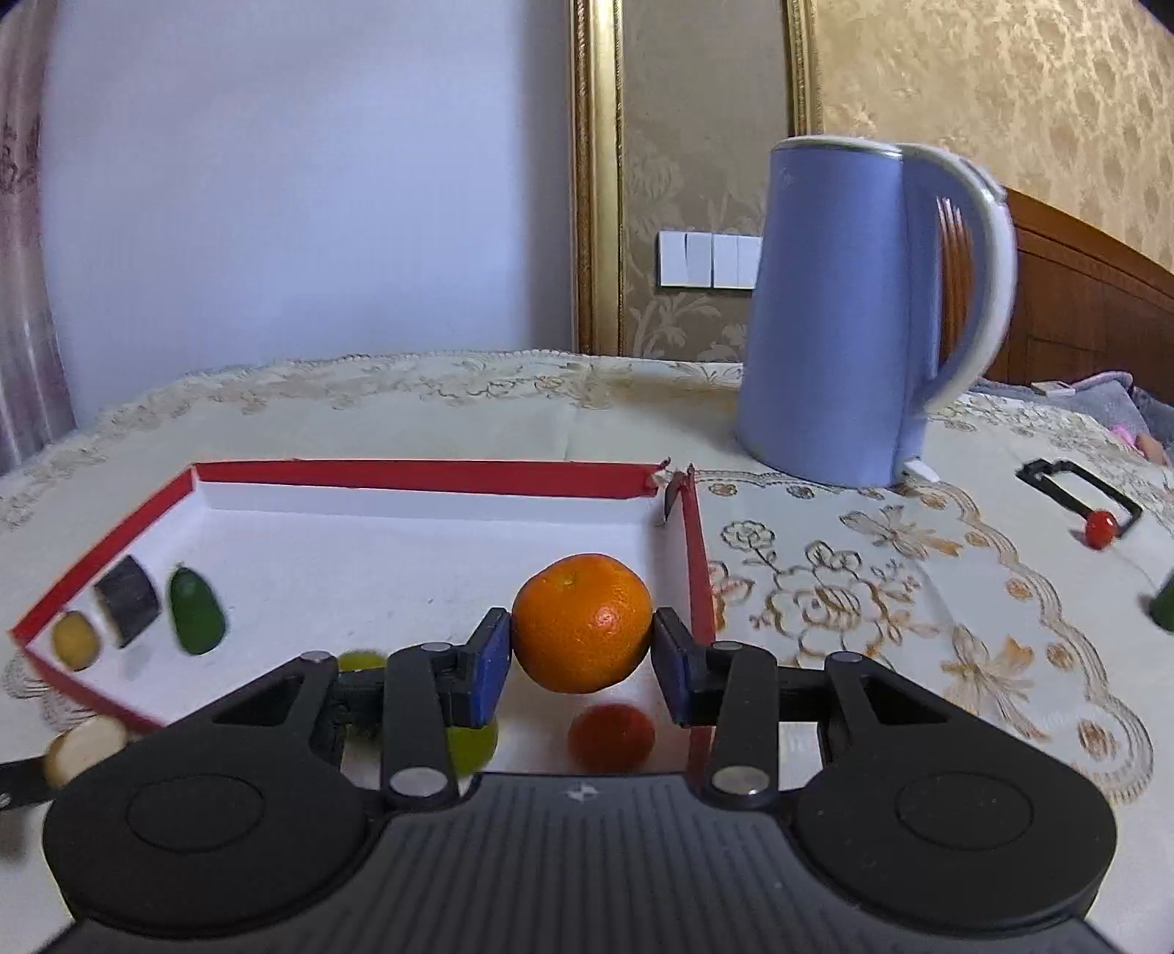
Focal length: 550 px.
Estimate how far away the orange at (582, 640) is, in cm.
13.4
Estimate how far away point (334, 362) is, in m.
0.636
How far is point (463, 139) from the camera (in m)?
0.753
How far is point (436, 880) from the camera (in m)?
0.041
